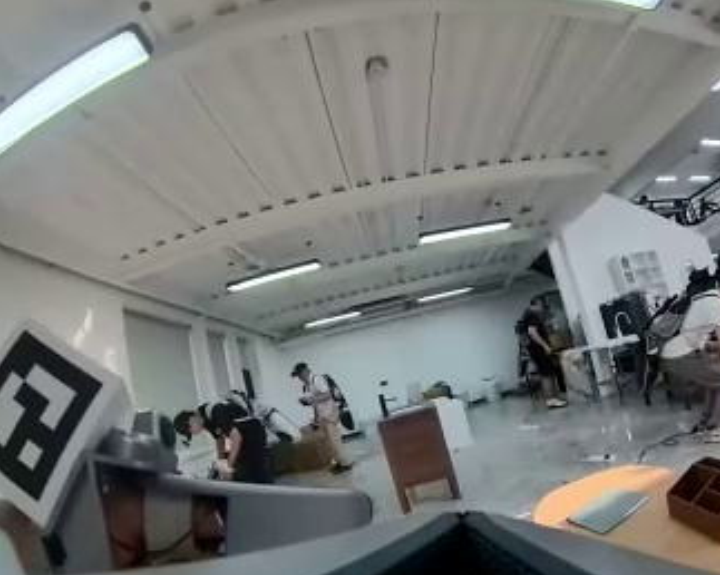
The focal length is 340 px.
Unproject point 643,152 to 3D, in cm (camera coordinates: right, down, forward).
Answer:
(254.9, -144.5, 243.5)

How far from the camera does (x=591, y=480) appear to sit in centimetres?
85.3

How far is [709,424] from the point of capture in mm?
1314

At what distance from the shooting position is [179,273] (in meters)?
4.104

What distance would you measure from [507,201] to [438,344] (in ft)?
7.965

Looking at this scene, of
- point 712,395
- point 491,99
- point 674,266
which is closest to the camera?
point 712,395

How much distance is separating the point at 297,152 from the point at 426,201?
154.4 cm

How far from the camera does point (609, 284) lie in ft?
13.020

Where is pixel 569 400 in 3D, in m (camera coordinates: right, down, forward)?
(2.879, 1.536, 3.879)

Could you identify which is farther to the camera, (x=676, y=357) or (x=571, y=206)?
(x=571, y=206)

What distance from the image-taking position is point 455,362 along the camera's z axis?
501.5cm

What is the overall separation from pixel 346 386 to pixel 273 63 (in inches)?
170.86

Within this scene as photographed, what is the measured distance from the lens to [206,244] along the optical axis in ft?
11.283

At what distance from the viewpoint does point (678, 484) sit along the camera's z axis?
0.485 m

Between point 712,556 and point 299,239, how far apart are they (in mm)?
4165

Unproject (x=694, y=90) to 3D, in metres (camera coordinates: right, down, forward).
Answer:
(2.351, -1.707, 1.640)

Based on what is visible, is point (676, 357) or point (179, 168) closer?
point (676, 357)

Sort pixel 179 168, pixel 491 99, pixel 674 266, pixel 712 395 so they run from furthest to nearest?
pixel 674 266, pixel 179 168, pixel 491 99, pixel 712 395

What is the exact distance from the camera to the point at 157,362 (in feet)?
13.704

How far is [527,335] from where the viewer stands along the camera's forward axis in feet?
14.050

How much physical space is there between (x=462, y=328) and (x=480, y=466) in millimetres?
2763

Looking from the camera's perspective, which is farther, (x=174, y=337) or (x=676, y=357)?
(x=174, y=337)

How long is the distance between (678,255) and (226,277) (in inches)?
262.25
